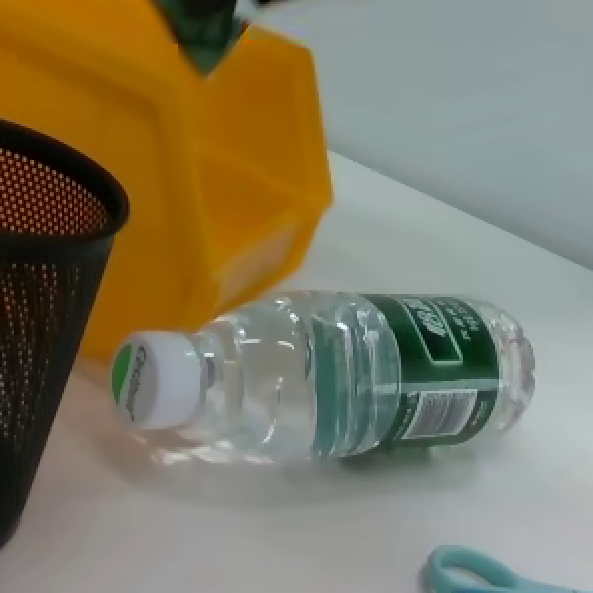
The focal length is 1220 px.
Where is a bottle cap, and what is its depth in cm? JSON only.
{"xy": [157, 369], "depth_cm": 37.6}
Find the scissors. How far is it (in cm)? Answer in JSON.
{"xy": [491, 591], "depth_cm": 39.5}
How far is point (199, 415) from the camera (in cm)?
38.2
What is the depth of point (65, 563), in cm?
35.5
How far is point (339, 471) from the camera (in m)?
0.456
